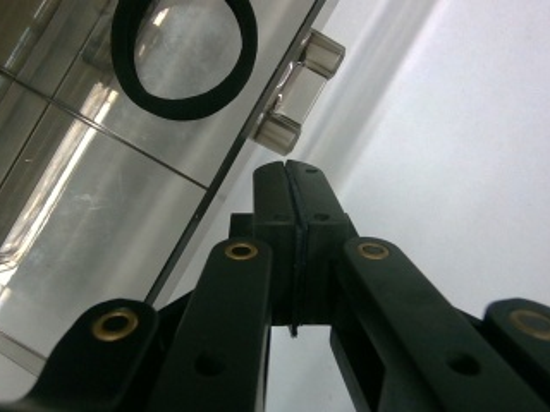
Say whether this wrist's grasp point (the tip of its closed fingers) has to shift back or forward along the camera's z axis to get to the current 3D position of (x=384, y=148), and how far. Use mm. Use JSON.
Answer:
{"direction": "forward", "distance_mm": 41}

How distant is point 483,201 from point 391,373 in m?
0.110

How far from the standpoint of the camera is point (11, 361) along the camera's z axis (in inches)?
5.85

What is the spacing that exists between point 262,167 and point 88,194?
0.268 feet

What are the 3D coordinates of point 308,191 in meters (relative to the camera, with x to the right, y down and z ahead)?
(0.009, -0.004, 0.099)

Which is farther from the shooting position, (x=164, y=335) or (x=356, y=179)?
(x=356, y=179)

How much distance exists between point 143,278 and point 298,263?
0.088 m

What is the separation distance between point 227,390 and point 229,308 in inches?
0.65

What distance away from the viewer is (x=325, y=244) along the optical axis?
3.32 inches

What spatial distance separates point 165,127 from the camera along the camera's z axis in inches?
6.03

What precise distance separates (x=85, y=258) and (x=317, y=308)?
0.357 feet

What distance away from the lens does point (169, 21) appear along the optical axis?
157 mm

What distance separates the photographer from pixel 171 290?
5.82 inches

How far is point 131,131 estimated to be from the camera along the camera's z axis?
154 mm

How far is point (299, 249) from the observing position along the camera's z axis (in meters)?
0.085

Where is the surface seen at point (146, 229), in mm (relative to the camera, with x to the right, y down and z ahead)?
(-52, 9, 150)

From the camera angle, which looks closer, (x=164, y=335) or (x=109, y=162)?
(x=164, y=335)

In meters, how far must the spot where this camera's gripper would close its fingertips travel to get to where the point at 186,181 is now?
0.056

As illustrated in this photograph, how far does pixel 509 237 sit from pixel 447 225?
0.023 meters

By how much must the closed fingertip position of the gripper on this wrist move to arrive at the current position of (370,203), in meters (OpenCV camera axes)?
(0.037, 0.004, 0.039)

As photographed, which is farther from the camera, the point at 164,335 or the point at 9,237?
the point at 9,237

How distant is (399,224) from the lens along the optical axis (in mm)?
146

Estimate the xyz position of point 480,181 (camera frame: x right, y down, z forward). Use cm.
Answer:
(7.8, -1.0, 14.6)

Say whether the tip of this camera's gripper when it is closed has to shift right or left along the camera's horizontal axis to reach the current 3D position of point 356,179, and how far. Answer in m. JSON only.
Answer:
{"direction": "right", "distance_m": 0.032}

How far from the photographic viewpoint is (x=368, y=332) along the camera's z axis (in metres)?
0.066
